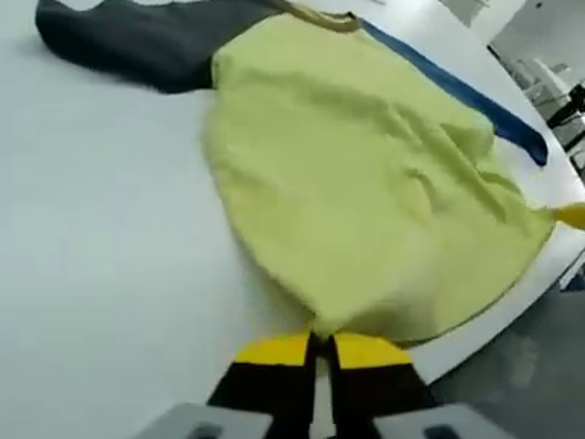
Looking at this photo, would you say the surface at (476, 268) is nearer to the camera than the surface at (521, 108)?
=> Yes.
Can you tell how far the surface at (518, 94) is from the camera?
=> 0.607 m.
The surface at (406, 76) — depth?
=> 0.342 m.
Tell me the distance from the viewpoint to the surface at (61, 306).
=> 0.121 m.
